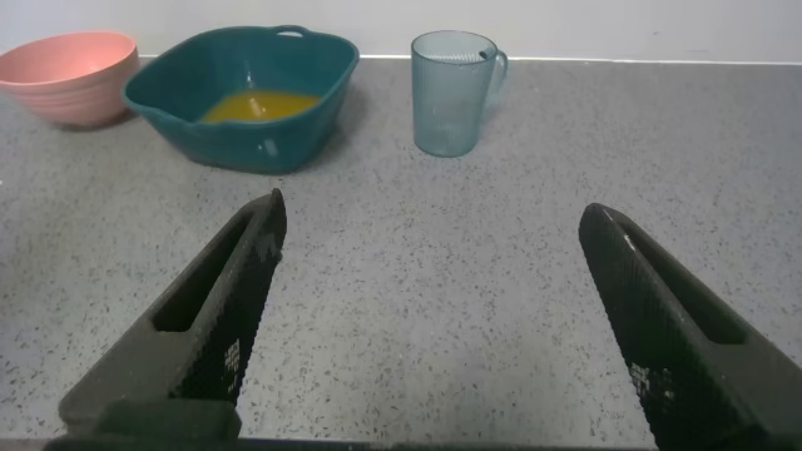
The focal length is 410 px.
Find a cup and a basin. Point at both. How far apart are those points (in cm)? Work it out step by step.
Cup: pixel (454, 93), depth ≈ 38.8 cm
Basin: pixel (176, 100), depth ≈ 45.2 cm
Gap across the image ≈ 30.3 cm
Depth gap = 45.2 − 38.8 = 6.4 cm
Straight-line distance = √(gap across the image² + depth gap²) = √(30.3² + 6.4²) = 31.0 cm
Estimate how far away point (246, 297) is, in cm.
9.2
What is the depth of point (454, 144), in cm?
43.6
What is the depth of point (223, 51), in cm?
49.8
